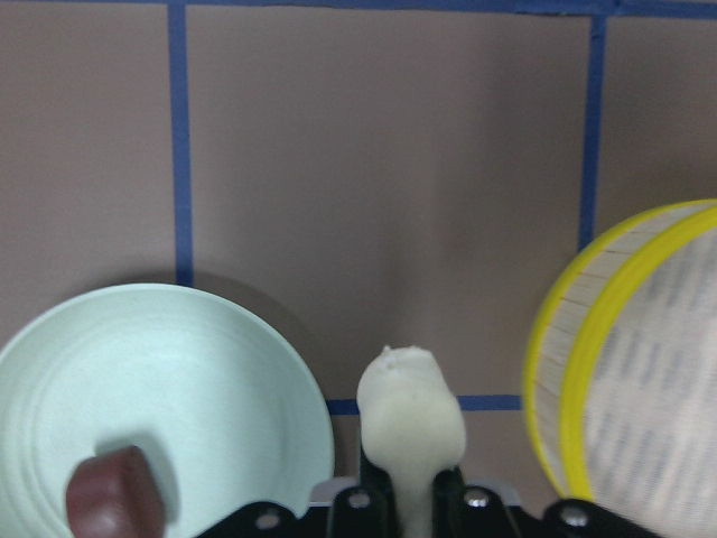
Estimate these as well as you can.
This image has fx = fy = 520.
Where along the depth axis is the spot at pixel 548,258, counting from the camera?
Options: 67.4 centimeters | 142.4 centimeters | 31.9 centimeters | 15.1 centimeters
31.9 centimeters
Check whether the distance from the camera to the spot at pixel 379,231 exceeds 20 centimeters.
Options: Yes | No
Yes
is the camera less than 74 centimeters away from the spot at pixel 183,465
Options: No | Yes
Yes
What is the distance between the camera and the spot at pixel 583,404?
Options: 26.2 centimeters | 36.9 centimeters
26.2 centimeters
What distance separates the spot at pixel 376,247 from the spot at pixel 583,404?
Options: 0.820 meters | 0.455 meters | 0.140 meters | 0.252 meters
0.140 meters
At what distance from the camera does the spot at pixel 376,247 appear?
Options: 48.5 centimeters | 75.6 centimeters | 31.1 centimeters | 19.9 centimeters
31.1 centimeters
